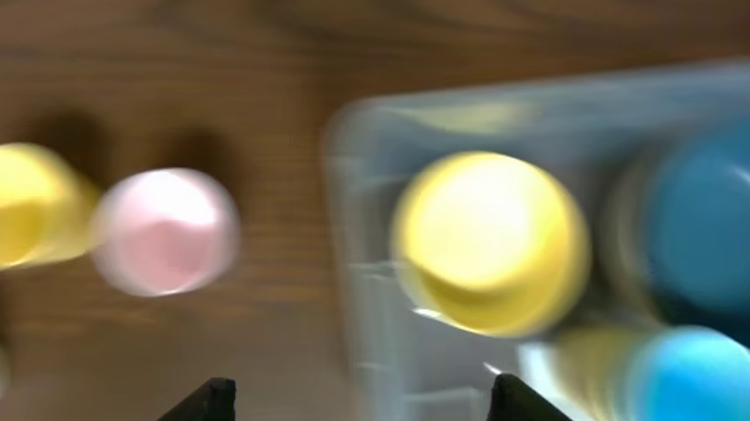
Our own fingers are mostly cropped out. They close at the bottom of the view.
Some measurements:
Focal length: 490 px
The horizontal offset in the image from the tool tip to the yellow cup at column 8, row 201 is 23.5 centimeters to the left.
Compared with the fingertips, the pink cup at column 165, row 219 sits off to the side by 12.4 centimeters to the left.
To be level with the pink cup at column 165, row 219, the gripper must still advance 22.4 centimeters.
Looking down the gripper's axis, the fingertips are behind the yellow cup at column 8, row 201 by 23.5 centimeters.
